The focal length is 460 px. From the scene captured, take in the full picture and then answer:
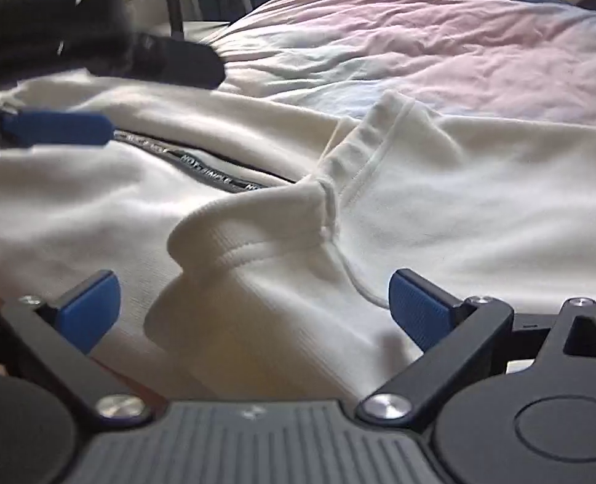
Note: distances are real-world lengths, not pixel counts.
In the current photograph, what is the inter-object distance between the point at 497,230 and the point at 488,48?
36.8 cm

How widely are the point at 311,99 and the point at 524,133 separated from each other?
21.8 cm

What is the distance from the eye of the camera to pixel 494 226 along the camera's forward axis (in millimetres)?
237

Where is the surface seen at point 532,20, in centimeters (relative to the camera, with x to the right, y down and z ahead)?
(33.9, -29.2, 52.5)

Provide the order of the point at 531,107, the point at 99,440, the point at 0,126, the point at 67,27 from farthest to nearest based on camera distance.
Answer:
1. the point at 531,107
2. the point at 0,126
3. the point at 67,27
4. the point at 99,440

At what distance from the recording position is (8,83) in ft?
0.369

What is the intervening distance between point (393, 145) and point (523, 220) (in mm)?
96

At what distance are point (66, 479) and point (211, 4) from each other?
2.147 meters

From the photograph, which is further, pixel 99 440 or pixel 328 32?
pixel 328 32

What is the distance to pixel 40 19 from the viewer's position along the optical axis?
98mm

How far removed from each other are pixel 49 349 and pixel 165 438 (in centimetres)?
3.1

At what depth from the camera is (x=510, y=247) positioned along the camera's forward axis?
0.221m

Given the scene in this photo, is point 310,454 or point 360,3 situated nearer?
point 310,454

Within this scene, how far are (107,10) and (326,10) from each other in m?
0.578

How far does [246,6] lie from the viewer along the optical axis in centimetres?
169.7

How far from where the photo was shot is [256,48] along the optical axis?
54.7 cm

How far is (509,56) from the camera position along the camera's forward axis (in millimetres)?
470

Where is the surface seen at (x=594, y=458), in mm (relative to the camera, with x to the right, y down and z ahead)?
(40, 31, 47)

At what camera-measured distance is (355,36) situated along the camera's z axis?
1.778 ft

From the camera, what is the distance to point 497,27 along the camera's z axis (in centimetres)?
52.1

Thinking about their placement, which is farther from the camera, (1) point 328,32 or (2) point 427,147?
(1) point 328,32

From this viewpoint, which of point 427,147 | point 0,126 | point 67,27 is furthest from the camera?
point 427,147

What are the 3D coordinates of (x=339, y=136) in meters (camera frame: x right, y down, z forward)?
(0.031, -0.078, 0.334)
